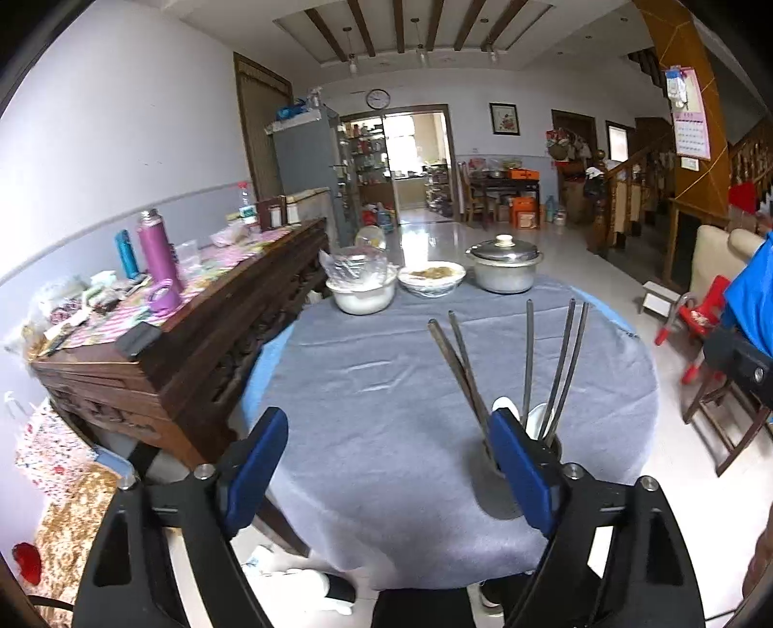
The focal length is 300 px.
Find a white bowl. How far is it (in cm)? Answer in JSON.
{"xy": [355, 302], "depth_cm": 72.8}
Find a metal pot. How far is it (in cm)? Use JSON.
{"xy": [506, 262], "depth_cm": 69.9}
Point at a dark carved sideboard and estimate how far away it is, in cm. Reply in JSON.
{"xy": [173, 397], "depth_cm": 36.3}
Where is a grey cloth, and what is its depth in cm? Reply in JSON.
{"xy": [385, 480], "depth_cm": 35.0}
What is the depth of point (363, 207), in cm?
431.6
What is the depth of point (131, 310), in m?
0.51
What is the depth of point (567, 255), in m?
2.71
